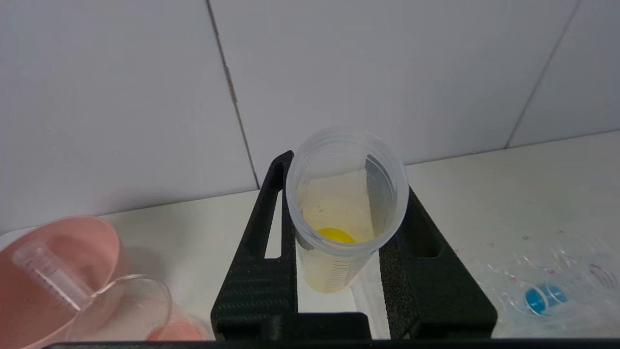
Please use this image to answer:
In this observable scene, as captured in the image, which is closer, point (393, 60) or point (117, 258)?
point (117, 258)

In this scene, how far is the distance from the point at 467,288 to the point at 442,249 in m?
0.012

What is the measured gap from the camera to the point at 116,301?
28.2 centimetres

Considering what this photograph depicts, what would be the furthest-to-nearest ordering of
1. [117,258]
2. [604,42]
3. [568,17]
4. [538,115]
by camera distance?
[538,115] > [604,42] > [568,17] > [117,258]

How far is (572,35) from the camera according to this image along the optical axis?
373 millimetres

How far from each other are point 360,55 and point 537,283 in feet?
1.066

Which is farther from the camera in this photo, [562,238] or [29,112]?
[562,238]

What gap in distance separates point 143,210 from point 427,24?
454 millimetres

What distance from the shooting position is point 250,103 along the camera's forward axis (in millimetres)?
373

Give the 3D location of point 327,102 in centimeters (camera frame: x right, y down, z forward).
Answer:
(2.6, -8.7, 38.9)

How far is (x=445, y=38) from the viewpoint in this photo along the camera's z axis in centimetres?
35.3

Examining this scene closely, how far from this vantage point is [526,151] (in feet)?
1.609

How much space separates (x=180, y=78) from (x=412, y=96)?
0.923 feet

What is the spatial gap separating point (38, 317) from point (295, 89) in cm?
39.3

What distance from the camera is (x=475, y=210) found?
0.424 meters

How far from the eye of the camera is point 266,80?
35.6 cm

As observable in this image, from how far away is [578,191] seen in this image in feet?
1.415

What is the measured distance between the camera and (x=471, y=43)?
0.361 meters

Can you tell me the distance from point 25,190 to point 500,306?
0.594 meters

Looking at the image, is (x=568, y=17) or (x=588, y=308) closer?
(x=588, y=308)

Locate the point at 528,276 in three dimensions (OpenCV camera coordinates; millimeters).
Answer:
(254, 119, 355)

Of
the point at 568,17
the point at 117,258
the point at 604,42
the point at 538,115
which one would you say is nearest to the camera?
the point at 117,258

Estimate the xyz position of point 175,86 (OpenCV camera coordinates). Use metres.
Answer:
(-0.145, -0.095, 0.343)
